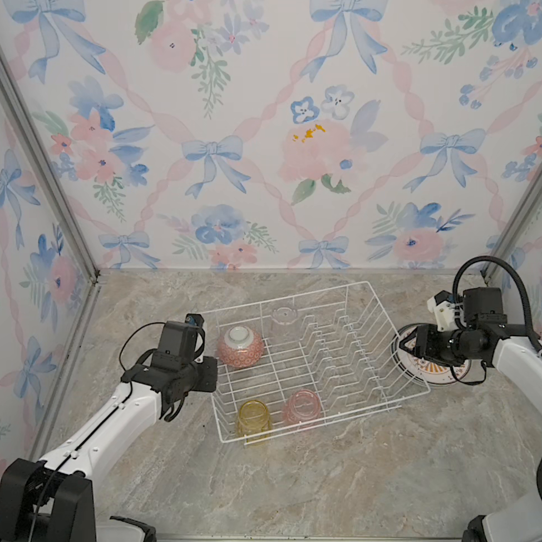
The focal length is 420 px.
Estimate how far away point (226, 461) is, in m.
0.879
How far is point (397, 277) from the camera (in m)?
1.224
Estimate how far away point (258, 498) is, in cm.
83.7
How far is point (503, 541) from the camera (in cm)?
62.0
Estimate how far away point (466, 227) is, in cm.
115.0
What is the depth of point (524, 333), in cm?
64.4
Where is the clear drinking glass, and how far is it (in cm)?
(289, 323), 97.4 cm
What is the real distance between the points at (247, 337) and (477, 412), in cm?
55.7
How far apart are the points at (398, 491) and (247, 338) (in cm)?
46.0
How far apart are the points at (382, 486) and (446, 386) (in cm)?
28.1
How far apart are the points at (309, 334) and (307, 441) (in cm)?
24.8
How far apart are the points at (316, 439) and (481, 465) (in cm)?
34.8
